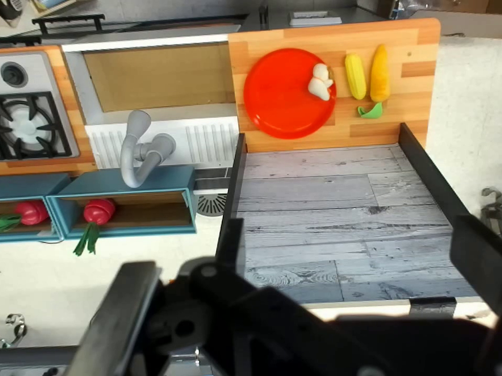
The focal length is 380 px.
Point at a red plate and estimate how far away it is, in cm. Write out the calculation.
Position in the image: (288, 113)
Edges: (268, 54), (309, 134)
Size in pixels = √((309 - 268)² + (134 - 54)²) = 90 px
Physical size ≈ 17.3 cm
Distance = focal length · physical size / size in pixels = 380 · 17.3 / 90 = 73.0 cm
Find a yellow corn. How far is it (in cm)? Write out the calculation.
Position in the image: (353, 60)
Edges: (351, 53), (360, 99)
Size in pixels = √((360 - 351)² + (99 - 53)²) = 47 px
Physical size ≈ 8.5 cm
Distance = focal length · physical size / size in pixels = 380 · 8.5 / 47 = 68.7 cm
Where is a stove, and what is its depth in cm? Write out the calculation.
Position in the image: (9, 120)
Edges: (9, 53), (15, 160)
Size in pixels = √((15 - 9)² + (160 - 53)²) = 107 px
Physical size ≈ 23.0 cm
Distance = focal length · physical size / size in pixels = 380 · 23.0 / 107 = 81.7 cm
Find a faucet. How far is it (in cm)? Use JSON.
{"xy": [151, 153], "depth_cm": 72.4}
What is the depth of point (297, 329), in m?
0.083
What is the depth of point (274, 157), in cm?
78.1
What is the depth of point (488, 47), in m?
1.201
